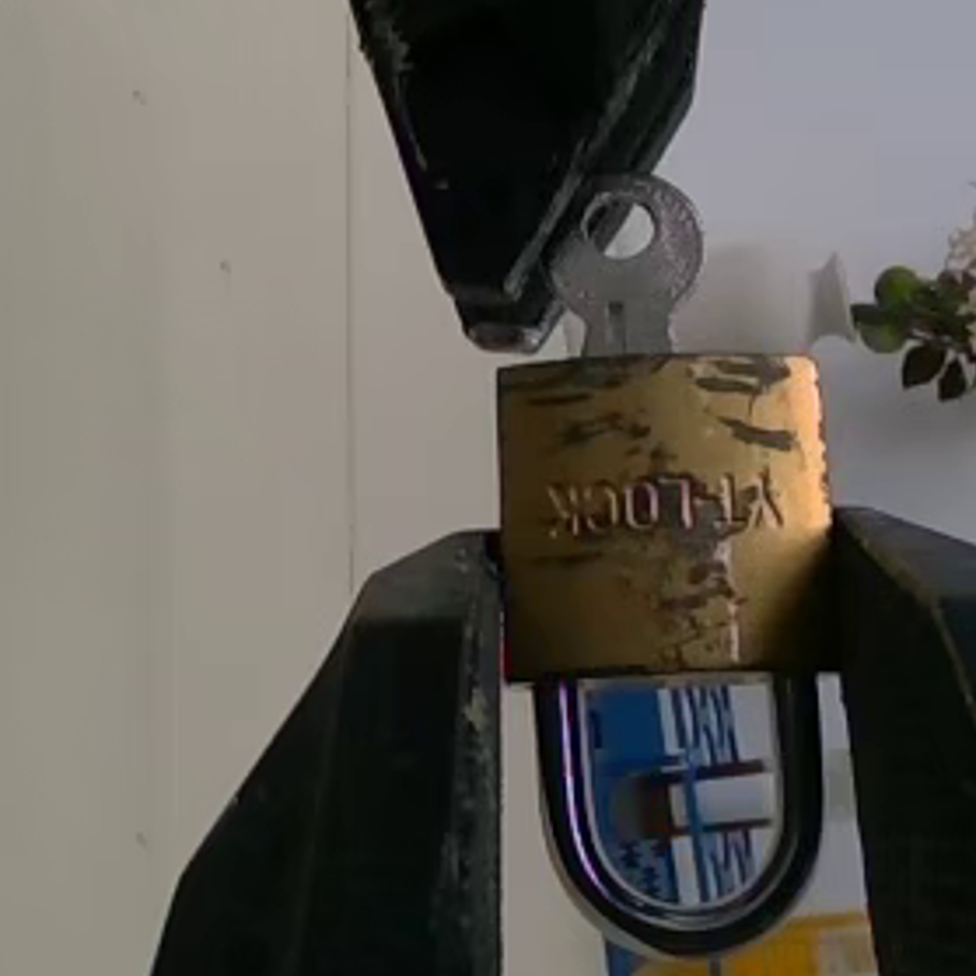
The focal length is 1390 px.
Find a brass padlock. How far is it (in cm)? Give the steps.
Location: (666, 512)
Edge pixels: (501, 520), (829, 511)
Apparent size = √((829 − 501)² + (520 − 511)²) = 328 px
Actual size ≈ 2.4 cm
Distance = focal length × actual size / apparent size = 1390 × 2.4 / 328 = 10.2 cm
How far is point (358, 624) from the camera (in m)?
0.09
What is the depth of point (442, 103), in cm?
10.0
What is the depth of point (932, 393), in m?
0.77
